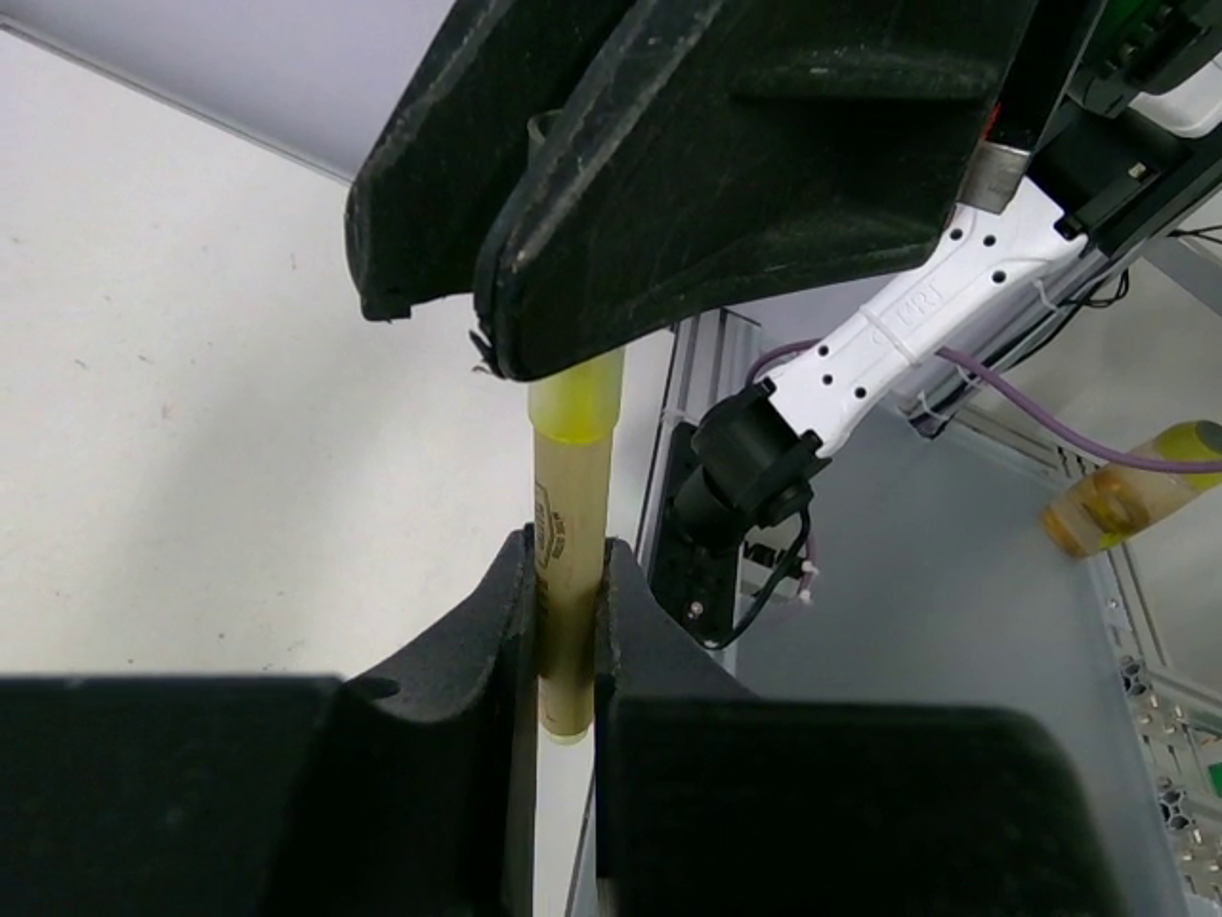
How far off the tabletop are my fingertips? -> 33.1 centimeters
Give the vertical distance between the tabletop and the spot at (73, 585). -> 0.0 centimeters
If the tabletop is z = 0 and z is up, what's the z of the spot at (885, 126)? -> 41.9 centimeters
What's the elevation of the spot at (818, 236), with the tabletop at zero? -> 40.9 centimeters
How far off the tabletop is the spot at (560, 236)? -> 41.7 centimeters
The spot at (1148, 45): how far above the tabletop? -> 42.6 centimeters
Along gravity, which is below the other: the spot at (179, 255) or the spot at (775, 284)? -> the spot at (179, 255)
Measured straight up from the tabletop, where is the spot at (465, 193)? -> 40.9 centimeters
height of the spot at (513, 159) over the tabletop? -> 41.1 centimeters
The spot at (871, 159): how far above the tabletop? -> 41.5 centimeters
